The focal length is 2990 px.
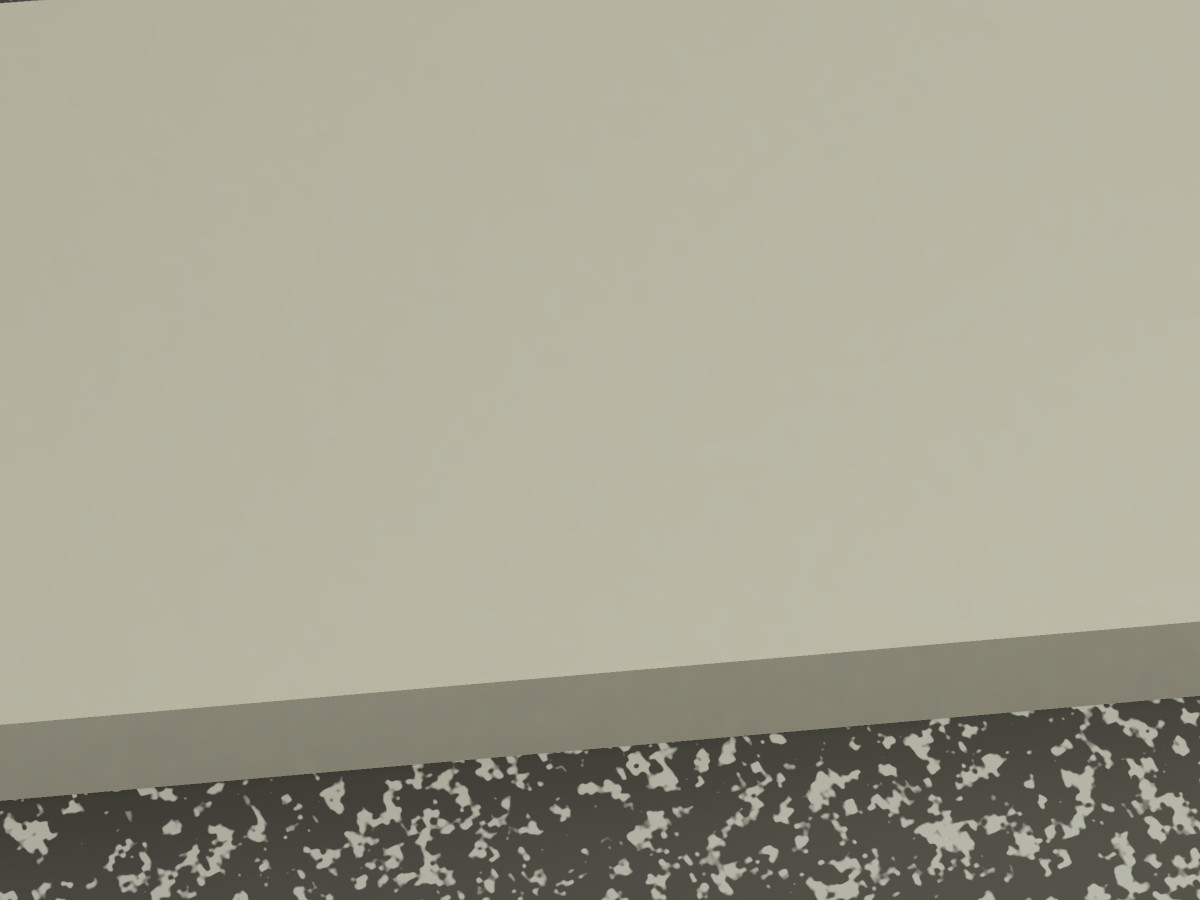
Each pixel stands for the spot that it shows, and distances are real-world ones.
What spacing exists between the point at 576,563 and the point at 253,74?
4.77 inches

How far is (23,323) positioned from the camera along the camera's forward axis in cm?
53.5

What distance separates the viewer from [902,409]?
20.75 inches

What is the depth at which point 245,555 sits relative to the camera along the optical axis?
1.677 ft

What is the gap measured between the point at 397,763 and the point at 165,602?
0.051 m

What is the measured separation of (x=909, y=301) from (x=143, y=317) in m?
0.137

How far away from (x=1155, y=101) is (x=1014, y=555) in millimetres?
103

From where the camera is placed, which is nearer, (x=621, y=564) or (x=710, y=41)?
(x=621, y=564)

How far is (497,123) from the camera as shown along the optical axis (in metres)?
0.559

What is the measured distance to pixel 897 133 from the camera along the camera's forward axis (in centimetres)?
55.8

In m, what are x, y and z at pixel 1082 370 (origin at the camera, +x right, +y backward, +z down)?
(0.086, -0.531, -0.014)

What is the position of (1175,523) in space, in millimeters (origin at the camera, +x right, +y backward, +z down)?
(99, -516, 13)

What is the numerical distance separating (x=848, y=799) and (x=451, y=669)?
0.076m

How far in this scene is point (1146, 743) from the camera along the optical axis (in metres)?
0.529

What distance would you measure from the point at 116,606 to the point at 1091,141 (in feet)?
0.653

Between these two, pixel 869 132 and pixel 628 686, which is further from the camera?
pixel 869 132

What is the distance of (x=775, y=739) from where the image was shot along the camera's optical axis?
529 mm

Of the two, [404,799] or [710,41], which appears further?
[710,41]

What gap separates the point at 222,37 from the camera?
56.9cm

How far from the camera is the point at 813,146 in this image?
0.556m

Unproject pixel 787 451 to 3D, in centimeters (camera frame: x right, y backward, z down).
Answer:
(3.3, -52.2, 0.0)
